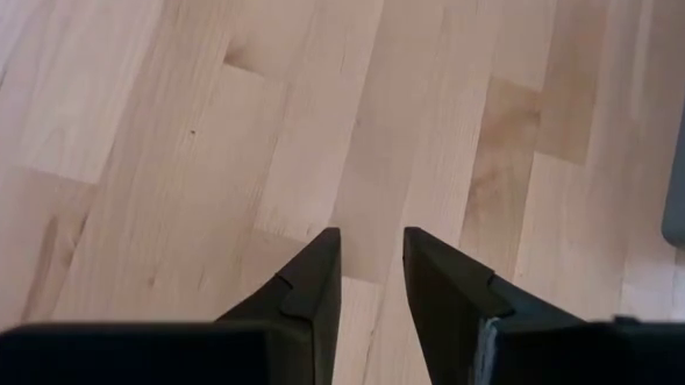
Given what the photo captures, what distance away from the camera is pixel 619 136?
12.14 inches

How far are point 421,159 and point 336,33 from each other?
10.8 cm

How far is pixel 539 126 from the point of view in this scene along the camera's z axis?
0.293 meters

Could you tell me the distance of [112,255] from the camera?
0.219m

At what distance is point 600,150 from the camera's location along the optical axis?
303mm

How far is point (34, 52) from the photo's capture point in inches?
8.68

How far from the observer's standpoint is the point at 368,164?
259 millimetres

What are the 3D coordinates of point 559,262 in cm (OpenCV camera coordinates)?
(16.3, 5.2, 28.3)

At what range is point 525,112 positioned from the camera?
291 millimetres

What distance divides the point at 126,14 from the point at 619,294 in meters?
0.404

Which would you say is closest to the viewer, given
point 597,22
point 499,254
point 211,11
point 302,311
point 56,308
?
point 302,311

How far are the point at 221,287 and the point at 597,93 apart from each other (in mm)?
325

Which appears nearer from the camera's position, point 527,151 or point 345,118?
point 345,118

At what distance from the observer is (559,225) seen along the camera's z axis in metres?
0.287

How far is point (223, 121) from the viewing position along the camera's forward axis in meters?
0.241

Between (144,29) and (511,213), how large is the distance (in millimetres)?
281

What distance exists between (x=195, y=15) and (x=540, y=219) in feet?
0.930

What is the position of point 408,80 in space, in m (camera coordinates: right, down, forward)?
(0.048, -0.081, 0.272)

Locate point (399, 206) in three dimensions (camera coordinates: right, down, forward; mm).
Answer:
(39, 10, 261)

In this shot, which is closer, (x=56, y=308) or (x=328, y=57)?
(x=56, y=308)

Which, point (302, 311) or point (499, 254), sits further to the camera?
point (499, 254)

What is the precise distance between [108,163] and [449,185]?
22.3cm

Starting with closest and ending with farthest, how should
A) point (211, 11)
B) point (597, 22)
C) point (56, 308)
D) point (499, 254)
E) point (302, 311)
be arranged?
1. point (302, 311)
2. point (56, 308)
3. point (211, 11)
4. point (499, 254)
5. point (597, 22)
